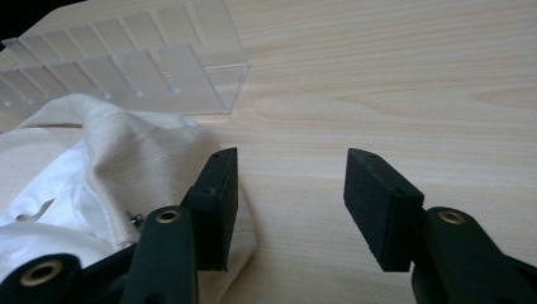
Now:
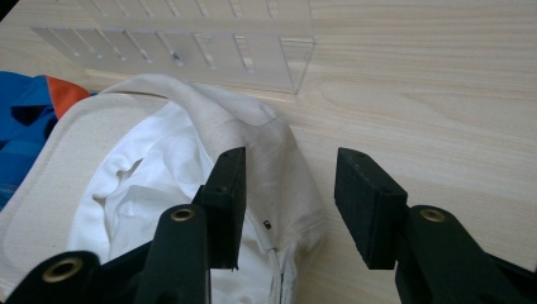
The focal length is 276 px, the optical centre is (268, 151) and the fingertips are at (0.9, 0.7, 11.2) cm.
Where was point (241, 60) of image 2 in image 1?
[161, 76]
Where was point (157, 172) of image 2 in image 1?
[68, 212]
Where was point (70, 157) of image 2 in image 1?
out of view
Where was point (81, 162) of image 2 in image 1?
out of view
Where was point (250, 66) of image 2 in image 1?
[172, 83]
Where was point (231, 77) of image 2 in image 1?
[160, 103]
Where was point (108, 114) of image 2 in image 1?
[18, 153]
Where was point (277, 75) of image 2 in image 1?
[203, 91]
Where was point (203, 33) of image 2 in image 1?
[117, 54]
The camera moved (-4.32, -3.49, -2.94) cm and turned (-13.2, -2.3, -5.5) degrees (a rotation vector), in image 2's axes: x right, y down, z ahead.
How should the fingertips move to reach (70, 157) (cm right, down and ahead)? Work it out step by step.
Match in image 1: out of view, so can't triangulate
Depth by eye ≈ 26.4 cm
Right of the camera ≈ -19.1 cm
Down from the camera ≈ 0.6 cm
From the fingertips = (right, down, depth) - fingertips = (-19.1, 0.6, 26.4) - (0.9, 0.7, 11.2) = (-20.0, -0.1, 15.2) cm
Would the fingertips close on that exact spot? no
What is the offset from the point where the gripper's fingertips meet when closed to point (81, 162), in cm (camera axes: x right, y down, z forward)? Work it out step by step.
Match in image 1: out of view, so can't triangulate
Depth by eye ≈ 26.1 cm
Right of the camera = (x - centre x) × depth / focal length = (81 - 268) × 26.1 / 276 = -17.7 cm
Down from the camera = (y - centre y) × depth / focal length = (162 - 151) × 26.1 / 276 = 1.0 cm
From the fingertips = (right, down, depth) - fingertips = (-17.7, 1.0, 26.1) - (0.9, 0.7, 11.2) = (-18.6, 0.3, 14.9) cm
Would the fingertips close on that exact spot? no
